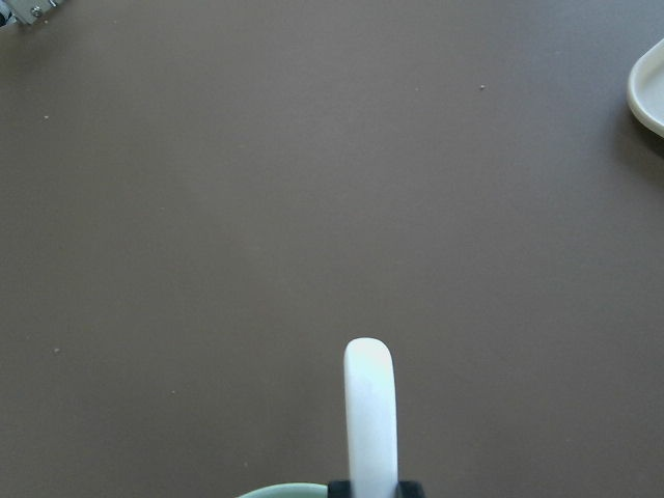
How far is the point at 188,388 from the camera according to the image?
283 mm

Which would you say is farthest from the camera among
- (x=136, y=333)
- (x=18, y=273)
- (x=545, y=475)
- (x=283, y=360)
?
(x=18, y=273)

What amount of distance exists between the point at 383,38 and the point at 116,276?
255 mm

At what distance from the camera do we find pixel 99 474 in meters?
0.275

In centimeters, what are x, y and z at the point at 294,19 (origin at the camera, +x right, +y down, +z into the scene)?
(-3.1, -18.4, 38.6)

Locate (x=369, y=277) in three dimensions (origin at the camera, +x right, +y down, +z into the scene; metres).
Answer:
(0.021, 0.018, 0.281)

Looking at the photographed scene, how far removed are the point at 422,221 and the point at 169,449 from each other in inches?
7.72

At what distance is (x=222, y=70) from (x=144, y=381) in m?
0.243

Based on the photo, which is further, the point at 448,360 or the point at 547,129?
the point at 547,129

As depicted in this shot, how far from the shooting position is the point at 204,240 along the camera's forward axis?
32.2cm

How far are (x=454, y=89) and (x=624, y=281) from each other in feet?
0.520

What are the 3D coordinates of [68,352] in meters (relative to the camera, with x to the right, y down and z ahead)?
(-0.173, 0.069, 0.314)

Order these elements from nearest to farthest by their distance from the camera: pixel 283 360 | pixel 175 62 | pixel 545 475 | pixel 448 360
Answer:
1. pixel 545 475
2. pixel 448 360
3. pixel 283 360
4. pixel 175 62

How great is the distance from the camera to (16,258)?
36.0cm

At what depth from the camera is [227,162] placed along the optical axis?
1.129 ft

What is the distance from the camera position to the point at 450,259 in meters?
0.273

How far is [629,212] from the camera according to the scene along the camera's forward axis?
0.847 ft

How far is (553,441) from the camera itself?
225mm

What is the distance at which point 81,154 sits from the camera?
0.387m

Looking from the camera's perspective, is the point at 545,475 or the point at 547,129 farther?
the point at 547,129

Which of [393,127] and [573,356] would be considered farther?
[393,127]

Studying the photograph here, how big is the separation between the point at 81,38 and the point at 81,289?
0.262m

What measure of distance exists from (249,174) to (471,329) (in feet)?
0.592
